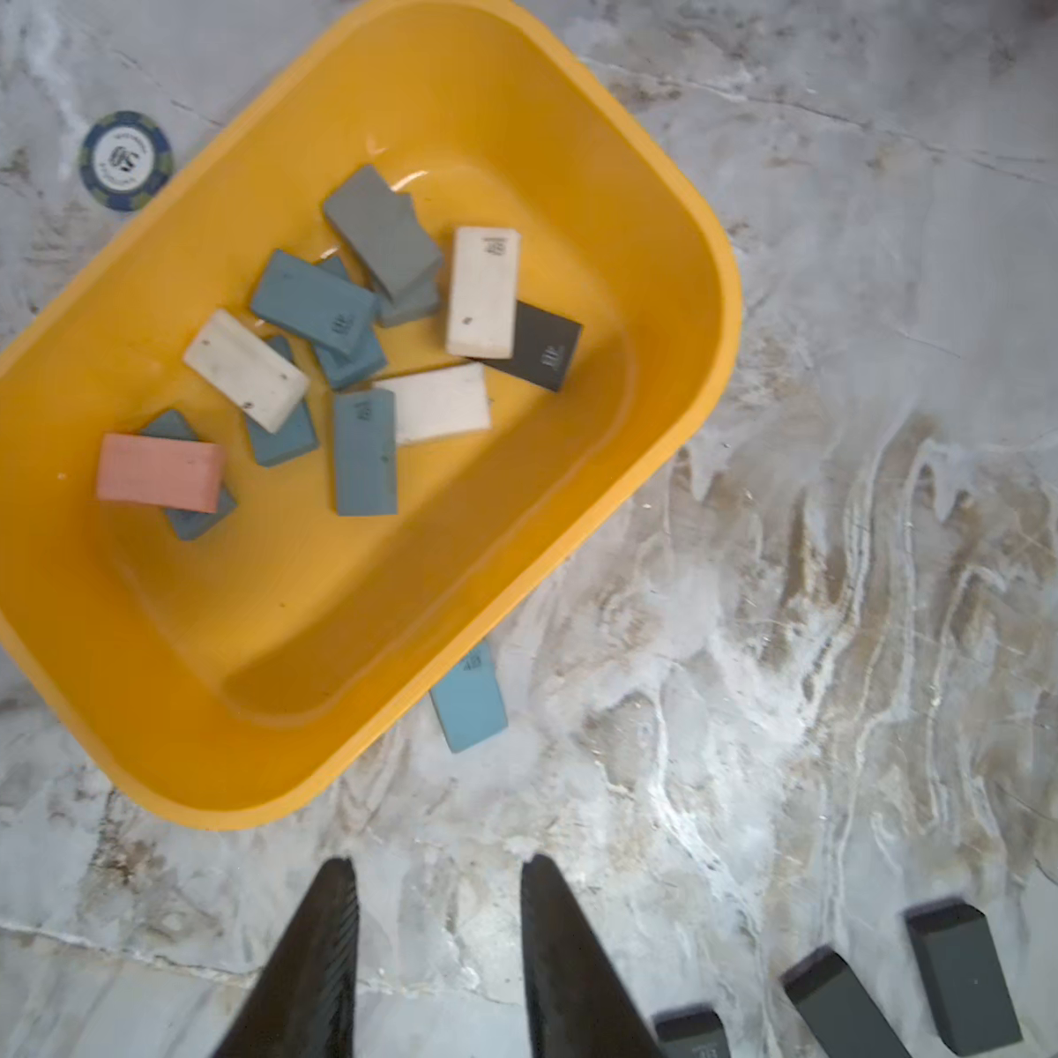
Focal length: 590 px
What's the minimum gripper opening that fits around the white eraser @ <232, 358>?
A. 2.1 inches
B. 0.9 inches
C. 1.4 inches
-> B
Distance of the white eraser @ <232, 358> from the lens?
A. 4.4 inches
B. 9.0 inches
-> B
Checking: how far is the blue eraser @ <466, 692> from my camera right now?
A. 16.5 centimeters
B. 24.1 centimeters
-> B
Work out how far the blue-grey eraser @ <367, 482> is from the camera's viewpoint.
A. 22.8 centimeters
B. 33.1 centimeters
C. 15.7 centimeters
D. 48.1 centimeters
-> A
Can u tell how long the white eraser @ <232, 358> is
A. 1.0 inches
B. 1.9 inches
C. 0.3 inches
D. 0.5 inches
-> B
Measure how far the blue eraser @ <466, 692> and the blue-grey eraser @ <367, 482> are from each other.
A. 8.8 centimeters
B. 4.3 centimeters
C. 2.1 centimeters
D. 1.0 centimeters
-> A
